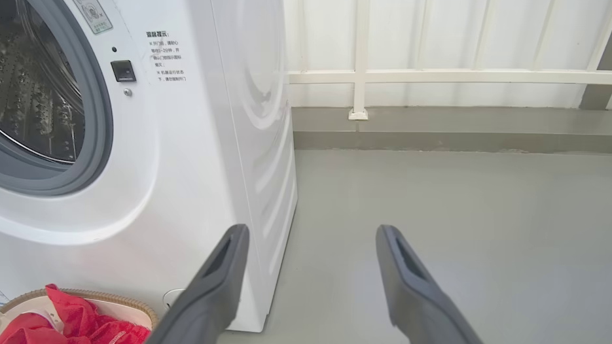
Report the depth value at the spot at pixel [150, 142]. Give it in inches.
Approx. 14.2 inches.
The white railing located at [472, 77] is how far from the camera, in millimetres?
Approx. 1007 millimetres.
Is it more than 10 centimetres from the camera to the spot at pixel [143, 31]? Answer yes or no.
Yes.
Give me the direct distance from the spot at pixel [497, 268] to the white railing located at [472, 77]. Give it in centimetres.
Approx. 63.5 centimetres.
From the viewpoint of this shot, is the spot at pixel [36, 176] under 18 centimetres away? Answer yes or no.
No.
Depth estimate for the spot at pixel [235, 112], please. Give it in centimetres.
Approx. 38.2 centimetres.
